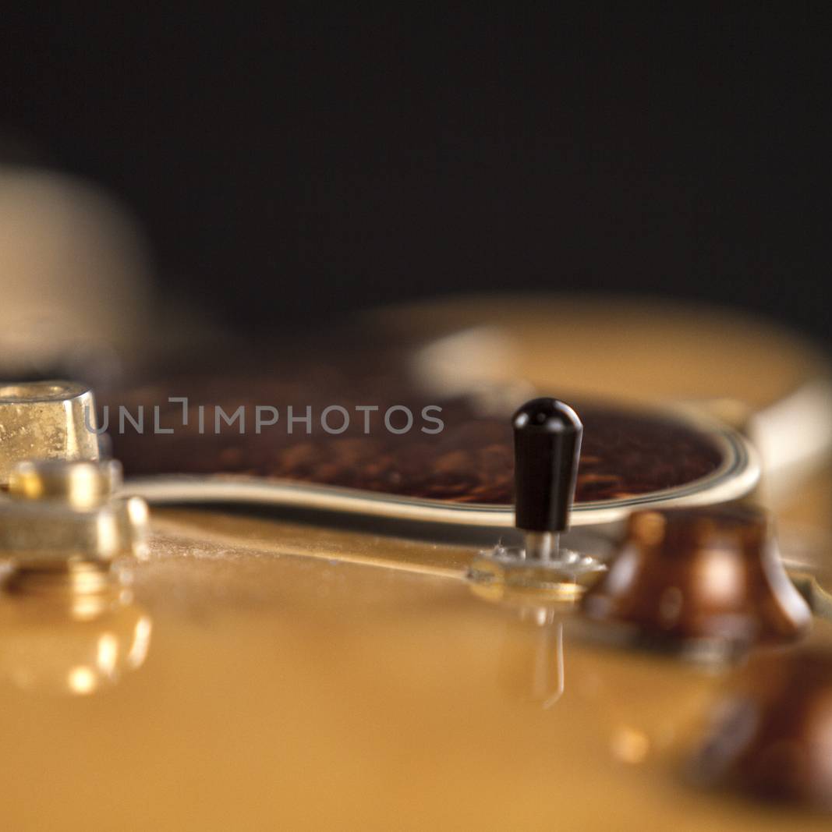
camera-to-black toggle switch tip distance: 229 mm
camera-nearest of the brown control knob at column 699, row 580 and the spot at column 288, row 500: The brown control knob at column 699, row 580
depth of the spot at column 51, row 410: 246 mm
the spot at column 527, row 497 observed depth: 231 mm
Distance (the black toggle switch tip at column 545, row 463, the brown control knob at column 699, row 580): 34 mm
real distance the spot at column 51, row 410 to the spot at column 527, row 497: 68 mm
